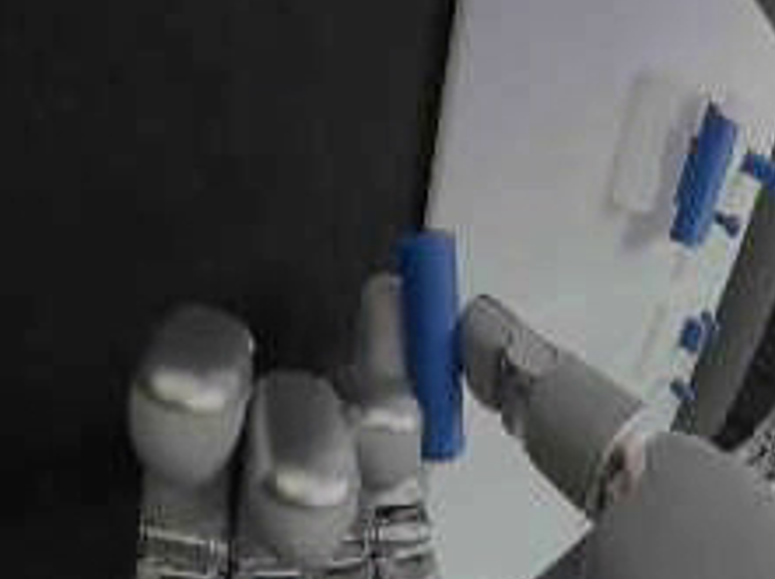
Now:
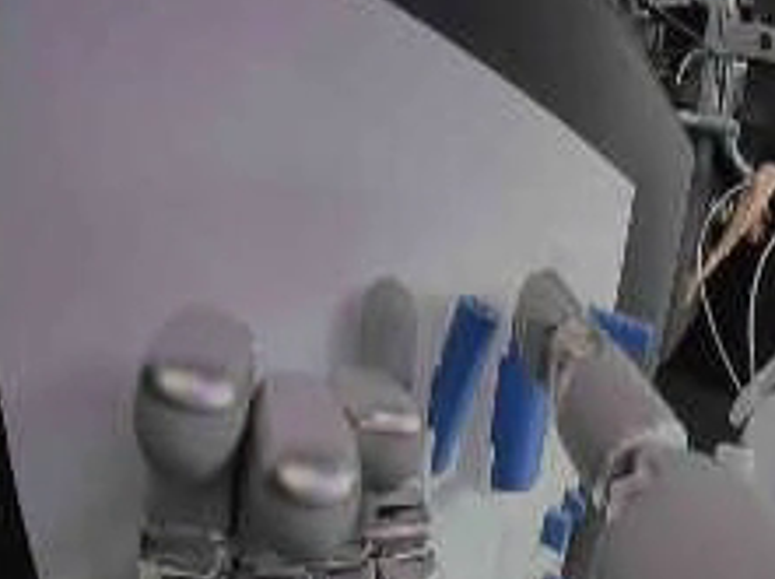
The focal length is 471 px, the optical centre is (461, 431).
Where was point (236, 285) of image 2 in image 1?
[569, 17]
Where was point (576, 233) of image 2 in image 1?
[747, 87]
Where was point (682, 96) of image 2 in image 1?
out of view
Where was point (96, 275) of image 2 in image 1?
out of view
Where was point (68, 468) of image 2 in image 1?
[474, 75]
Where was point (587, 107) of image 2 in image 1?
out of view
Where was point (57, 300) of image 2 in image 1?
out of view
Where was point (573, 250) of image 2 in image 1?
[743, 100]
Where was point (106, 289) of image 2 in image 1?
out of view
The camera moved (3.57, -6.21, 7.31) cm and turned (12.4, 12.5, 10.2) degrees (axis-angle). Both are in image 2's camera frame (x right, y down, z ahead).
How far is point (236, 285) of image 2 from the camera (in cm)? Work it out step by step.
Match in image 1: (569, 17)
Lens distortion: too large to triangulate
Estimated depth ≈ 9.5 cm
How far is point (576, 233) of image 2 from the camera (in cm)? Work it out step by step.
Match in image 1: (747, 87)
Lens distortion: too large to triangulate
Estimated depth ≈ 25.2 cm
